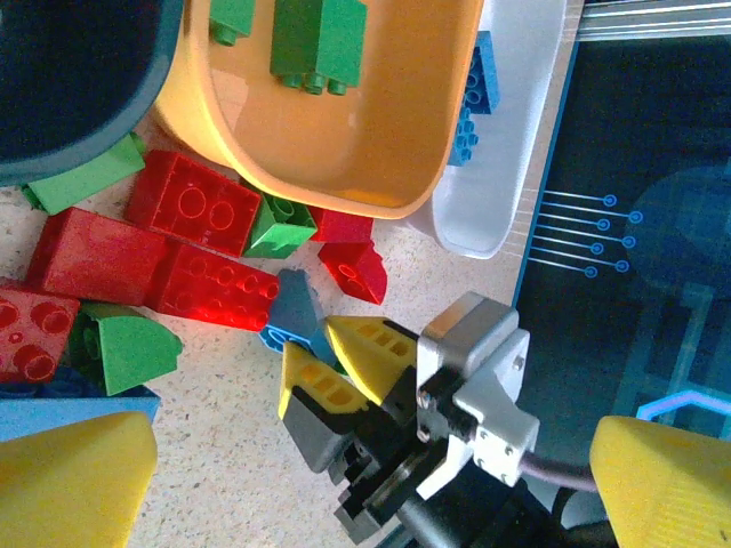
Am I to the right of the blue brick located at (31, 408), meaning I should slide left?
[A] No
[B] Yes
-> [B]
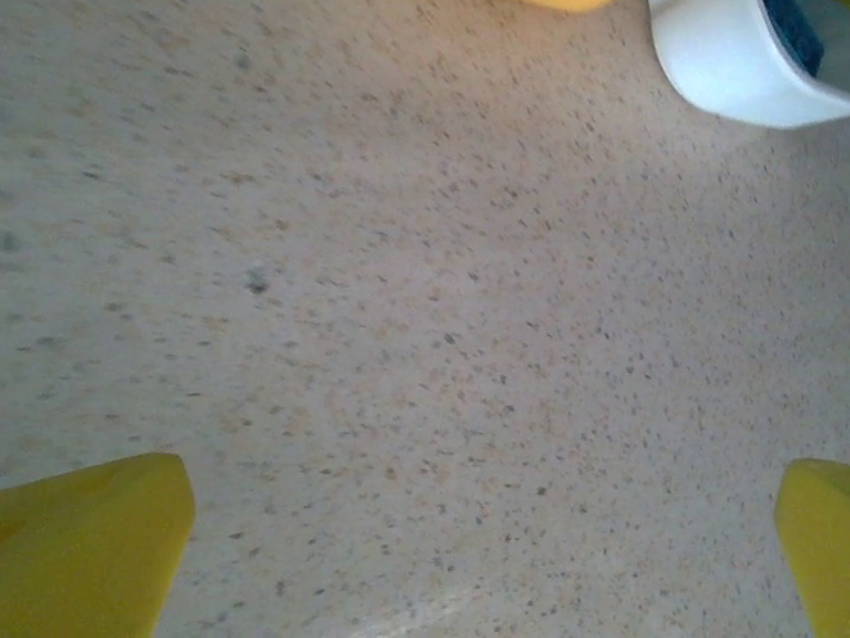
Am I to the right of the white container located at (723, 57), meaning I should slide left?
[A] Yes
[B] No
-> [B]
